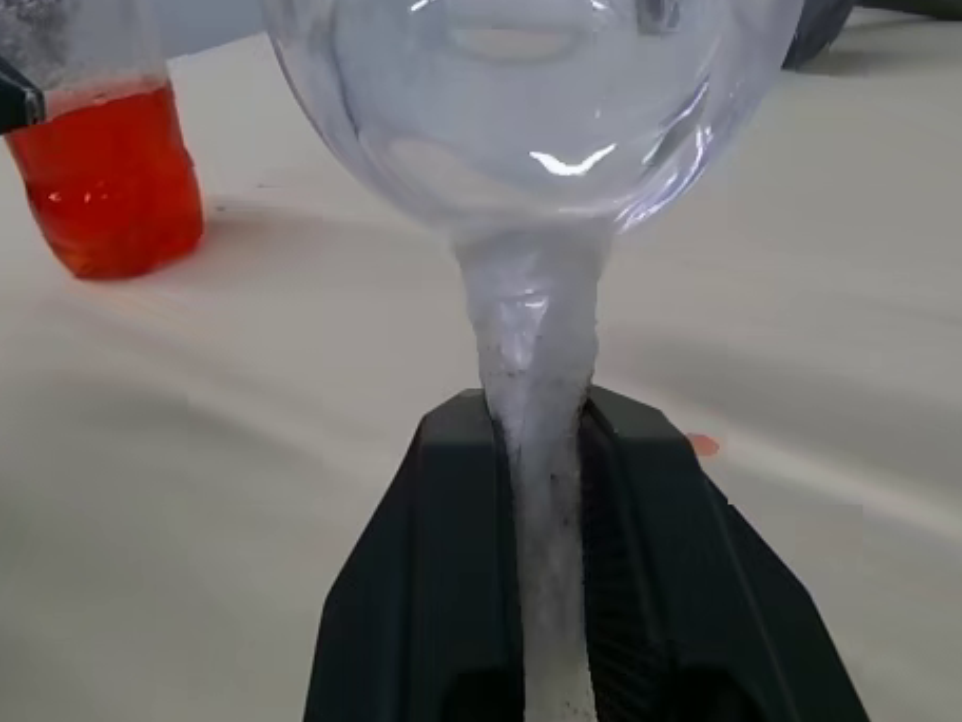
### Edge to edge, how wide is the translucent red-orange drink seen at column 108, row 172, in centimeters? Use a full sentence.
The true width of the translucent red-orange drink seen at column 108, row 172 is 6.4 cm.

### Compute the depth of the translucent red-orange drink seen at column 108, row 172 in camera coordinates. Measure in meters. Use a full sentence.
The estimated depth of the translucent red-orange drink seen at column 108, row 172 from the camera is 0.314 m.

